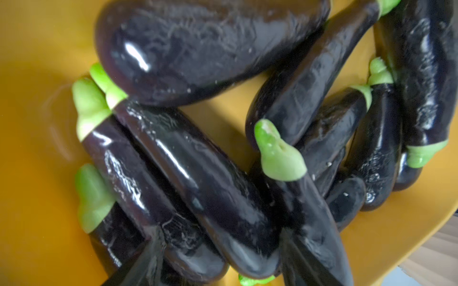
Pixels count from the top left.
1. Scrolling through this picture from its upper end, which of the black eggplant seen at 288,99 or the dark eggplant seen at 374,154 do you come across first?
the black eggplant
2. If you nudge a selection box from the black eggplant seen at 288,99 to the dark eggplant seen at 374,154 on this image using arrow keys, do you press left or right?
right
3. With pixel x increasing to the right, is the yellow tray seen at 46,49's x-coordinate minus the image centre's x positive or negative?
negative
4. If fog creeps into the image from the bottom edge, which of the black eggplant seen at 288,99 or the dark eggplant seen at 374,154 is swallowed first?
the dark eggplant
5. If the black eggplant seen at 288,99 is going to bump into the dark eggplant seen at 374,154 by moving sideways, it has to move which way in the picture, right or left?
right
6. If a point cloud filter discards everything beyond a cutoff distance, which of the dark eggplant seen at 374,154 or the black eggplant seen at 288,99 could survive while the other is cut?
the black eggplant
